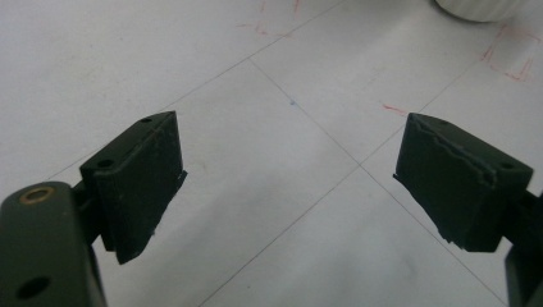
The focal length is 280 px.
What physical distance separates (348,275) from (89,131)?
0.148 m

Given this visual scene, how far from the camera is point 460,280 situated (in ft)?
0.390

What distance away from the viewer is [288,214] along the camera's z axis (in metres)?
0.131

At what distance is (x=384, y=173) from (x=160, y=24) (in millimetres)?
166

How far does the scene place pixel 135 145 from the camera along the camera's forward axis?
0.243ft

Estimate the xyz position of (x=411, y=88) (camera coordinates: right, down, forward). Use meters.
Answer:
(0.083, -0.038, 0.164)

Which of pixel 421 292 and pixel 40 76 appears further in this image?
pixel 40 76

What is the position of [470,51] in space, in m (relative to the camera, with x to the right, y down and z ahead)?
(0.127, -0.065, 0.176)

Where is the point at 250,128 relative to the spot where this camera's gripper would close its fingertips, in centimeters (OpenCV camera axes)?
(-1.6, -0.9, 4.2)

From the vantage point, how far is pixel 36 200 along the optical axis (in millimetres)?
63

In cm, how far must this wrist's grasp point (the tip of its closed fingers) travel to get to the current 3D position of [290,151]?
3.8

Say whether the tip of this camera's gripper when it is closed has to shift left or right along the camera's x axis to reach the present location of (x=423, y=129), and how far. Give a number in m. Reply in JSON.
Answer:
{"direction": "right", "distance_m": 0.042}

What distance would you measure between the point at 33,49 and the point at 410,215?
23.6 centimetres

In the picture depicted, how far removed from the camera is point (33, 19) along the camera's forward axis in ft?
0.593

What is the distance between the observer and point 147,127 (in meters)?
0.084

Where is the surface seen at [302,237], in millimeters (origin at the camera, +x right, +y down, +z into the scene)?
(14, 38, 126)

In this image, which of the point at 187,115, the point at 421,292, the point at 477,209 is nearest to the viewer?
the point at 477,209

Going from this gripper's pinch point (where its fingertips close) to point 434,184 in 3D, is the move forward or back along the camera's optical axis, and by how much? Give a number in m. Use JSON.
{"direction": "back", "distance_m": 0.026}

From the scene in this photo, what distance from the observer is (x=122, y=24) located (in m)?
0.181

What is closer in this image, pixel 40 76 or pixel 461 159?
pixel 461 159

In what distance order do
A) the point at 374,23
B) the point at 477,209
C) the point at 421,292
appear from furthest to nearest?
1. the point at 374,23
2. the point at 421,292
3. the point at 477,209

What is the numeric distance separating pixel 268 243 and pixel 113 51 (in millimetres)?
149

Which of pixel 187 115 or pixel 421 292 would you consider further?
pixel 187 115

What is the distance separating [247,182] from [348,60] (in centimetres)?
10.0

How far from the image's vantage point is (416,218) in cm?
13.1

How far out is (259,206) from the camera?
13.2cm

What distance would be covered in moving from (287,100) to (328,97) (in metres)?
0.024
